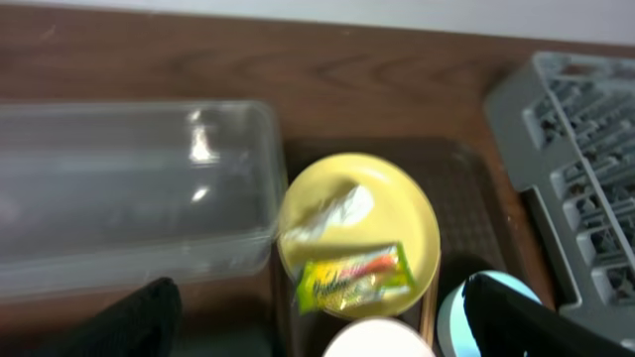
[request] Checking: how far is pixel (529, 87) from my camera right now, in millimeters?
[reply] 428 mm
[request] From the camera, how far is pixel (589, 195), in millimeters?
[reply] 357 mm
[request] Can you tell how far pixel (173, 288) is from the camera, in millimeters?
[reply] 93 mm
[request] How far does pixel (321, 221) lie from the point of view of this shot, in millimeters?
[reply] 352 mm
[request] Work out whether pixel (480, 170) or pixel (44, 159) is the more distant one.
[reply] pixel (480, 170)
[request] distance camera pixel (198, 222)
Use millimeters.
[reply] 338 mm
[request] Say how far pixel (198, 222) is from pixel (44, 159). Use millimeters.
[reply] 167 mm
